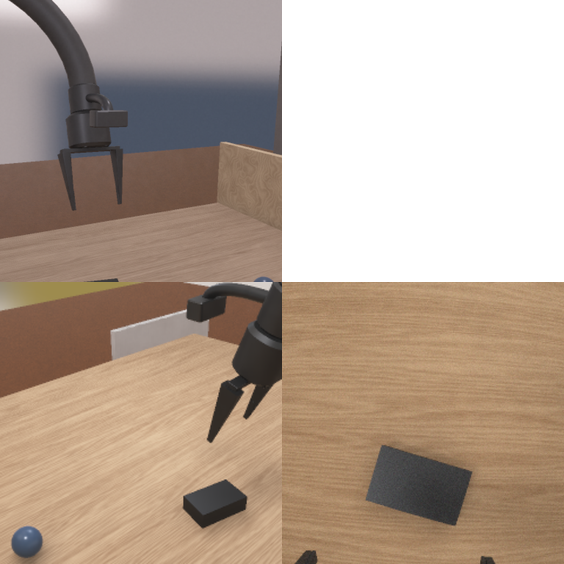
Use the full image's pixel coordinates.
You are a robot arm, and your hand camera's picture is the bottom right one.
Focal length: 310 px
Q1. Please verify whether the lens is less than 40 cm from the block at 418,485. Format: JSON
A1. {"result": true}

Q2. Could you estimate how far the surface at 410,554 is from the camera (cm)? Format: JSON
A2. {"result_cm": 27.0}

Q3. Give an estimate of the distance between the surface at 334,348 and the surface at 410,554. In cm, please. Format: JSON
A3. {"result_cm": 20.8}

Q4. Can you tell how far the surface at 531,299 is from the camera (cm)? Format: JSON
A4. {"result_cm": 29.3}

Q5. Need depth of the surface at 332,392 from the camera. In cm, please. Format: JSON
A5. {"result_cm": 28.0}

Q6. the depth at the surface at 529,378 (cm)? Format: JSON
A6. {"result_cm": 28.6}

